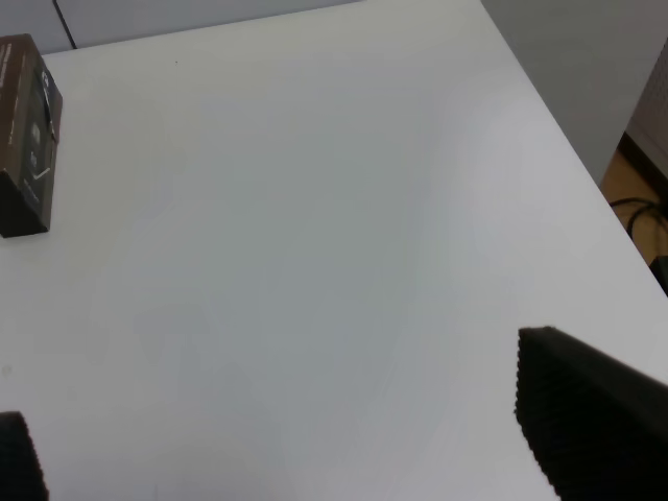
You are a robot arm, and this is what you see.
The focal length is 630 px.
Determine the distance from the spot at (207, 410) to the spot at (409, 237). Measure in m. I get 0.154 meters.
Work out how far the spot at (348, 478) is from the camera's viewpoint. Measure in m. 0.290 meters or so.
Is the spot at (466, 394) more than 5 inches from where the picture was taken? Yep.
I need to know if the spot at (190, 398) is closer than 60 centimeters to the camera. Yep.
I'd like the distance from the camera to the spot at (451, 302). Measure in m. Roughly 0.349 meters.
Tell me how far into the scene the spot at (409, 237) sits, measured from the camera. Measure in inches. Somewhere near 15.0 inches.
